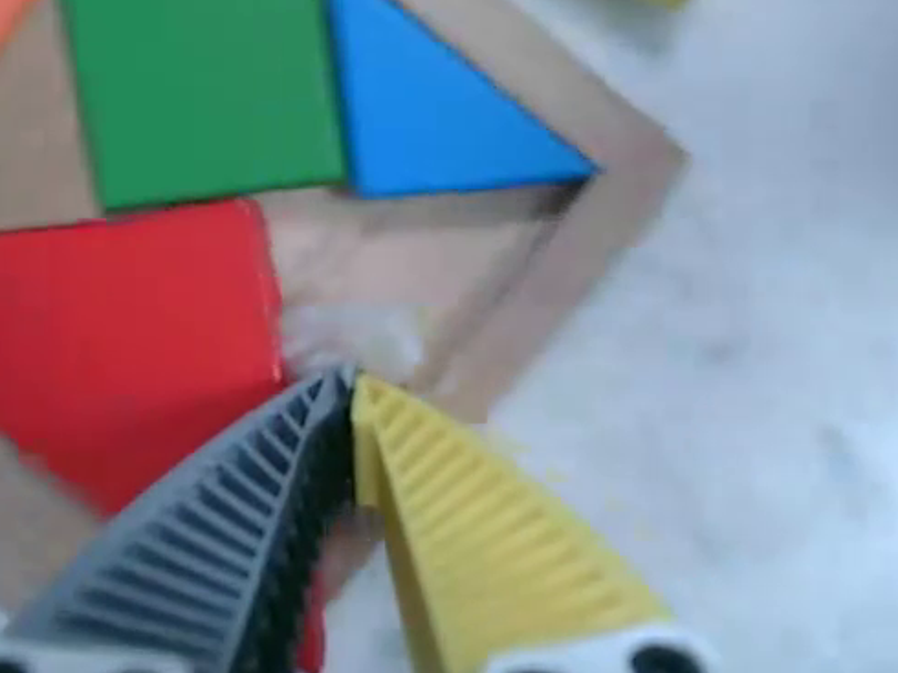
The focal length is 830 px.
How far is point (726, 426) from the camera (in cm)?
13.1
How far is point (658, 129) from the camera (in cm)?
11.9
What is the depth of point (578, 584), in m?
0.087
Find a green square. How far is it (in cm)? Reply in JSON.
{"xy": [200, 65], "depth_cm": 11.5}
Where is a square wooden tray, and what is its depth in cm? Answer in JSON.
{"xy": [569, 264], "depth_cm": 12.0}
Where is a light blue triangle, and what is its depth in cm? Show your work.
Pixel: (427, 110)
Endpoints: (356, 191), (463, 59)
Size in pixels = sqrt((463 - 356)^2 + (191 - 59)^2) = 170 px
Actual size: about 2.4 cm
Distance from the camera = focal length * actual size / size in pixels = 830 * 2.4 / 170 = 11.7 cm
